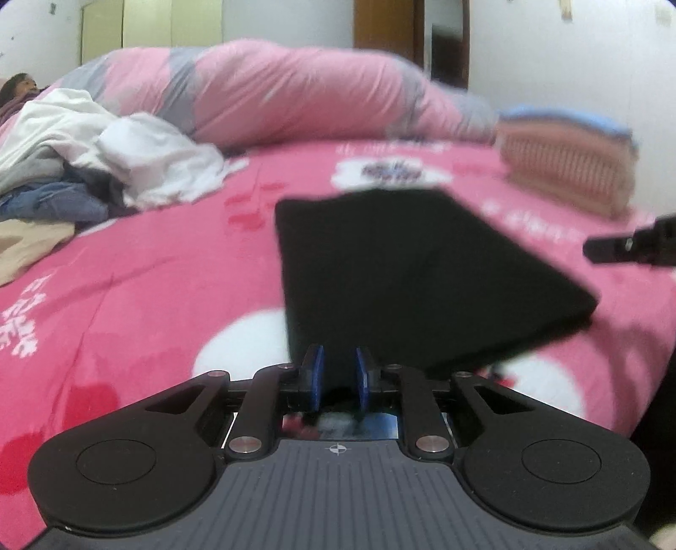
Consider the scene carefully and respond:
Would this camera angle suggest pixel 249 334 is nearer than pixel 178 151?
Yes

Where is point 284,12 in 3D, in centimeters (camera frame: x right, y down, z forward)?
(-44.6, -216.5, 186.5)

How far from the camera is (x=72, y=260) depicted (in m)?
0.297

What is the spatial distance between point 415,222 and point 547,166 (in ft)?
1.381

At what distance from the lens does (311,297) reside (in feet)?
0.713

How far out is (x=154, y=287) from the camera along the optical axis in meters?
0.248

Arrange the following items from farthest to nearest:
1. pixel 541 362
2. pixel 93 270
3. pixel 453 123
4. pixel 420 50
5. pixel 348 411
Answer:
pixel 420 50 > pixel 453 123 > pixel 93 270 > pixel 541 362 > pixel 348 411

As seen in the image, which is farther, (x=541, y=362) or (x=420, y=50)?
(x=420, y=50)

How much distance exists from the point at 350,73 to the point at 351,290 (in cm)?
72.3

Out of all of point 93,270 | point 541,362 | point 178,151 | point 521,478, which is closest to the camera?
point 521,478

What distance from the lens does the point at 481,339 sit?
17.1 centimetres

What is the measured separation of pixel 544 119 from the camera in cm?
45.8

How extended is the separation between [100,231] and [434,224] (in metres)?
0.467

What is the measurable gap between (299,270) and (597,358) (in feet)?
0.792

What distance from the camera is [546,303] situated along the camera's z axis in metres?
0.202

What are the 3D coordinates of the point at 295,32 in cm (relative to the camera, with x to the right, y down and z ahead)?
(-35.7, -199.8, 198.8)

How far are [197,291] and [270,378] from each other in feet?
0.583

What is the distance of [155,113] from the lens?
0.544m

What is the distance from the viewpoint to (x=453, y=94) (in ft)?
3.259

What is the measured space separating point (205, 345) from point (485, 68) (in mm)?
2294

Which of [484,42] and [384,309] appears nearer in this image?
[384,309]

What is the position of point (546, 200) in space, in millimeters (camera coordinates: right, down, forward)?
(396, -150, 501)

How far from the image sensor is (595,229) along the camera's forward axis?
1.241ft
